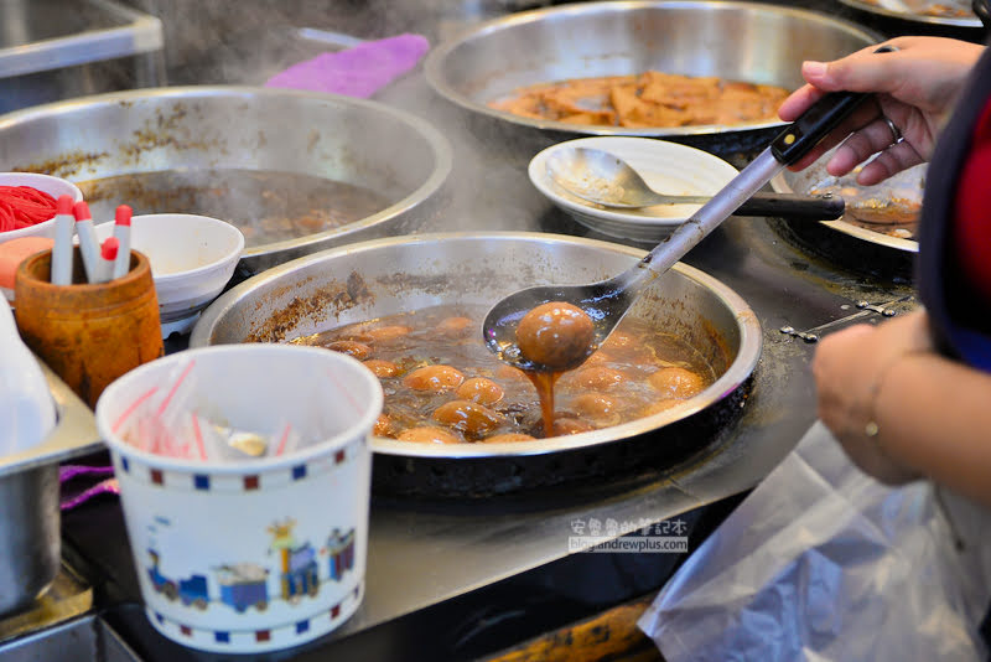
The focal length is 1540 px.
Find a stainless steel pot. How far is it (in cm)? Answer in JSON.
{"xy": [487, 283], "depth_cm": 107.0}
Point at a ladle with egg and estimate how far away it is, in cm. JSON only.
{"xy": [605, 303], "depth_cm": 96.3}
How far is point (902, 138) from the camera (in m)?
0.983
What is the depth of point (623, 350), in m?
1.003
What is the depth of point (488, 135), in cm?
129.2
